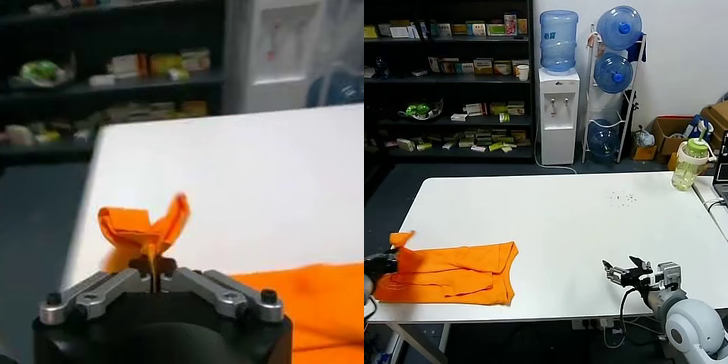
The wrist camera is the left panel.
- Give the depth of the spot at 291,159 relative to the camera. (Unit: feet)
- 1.7 feet
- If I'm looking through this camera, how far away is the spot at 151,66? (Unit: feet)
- 5.9 feet
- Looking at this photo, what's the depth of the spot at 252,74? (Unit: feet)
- 5.3 feet
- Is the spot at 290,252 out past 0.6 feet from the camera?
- Yes
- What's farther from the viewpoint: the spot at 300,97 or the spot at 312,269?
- The spot at 300,97
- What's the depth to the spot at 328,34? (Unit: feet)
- 6.2 feet
